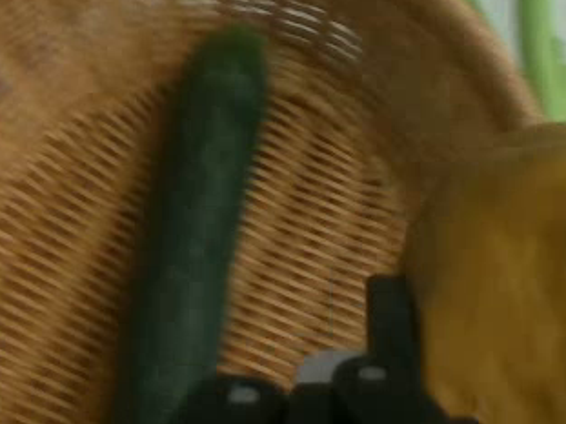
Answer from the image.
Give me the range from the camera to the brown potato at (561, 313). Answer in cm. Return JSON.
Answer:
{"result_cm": 15.5}
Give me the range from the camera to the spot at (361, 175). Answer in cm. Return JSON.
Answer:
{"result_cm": 45.1}
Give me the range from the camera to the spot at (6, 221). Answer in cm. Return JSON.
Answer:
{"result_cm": 45.3}
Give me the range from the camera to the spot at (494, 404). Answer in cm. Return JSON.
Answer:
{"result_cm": 15.5}
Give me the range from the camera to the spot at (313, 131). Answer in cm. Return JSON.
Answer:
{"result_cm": 45.7}
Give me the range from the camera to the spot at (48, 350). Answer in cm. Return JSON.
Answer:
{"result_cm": 43.6}
